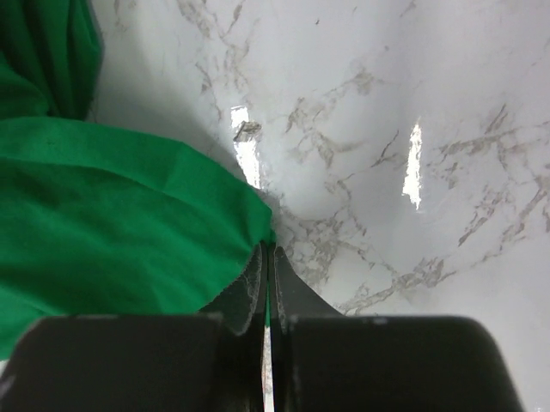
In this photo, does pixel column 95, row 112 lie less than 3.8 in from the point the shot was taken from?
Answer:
nope
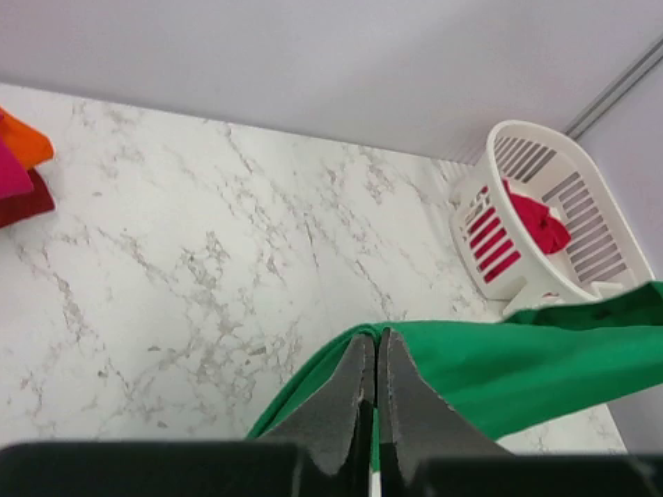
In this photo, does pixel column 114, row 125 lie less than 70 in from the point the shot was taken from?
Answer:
yep
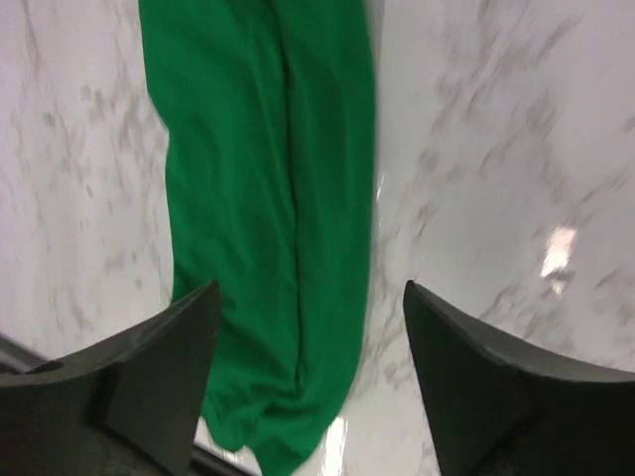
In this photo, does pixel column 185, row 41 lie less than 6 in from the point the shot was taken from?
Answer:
nope
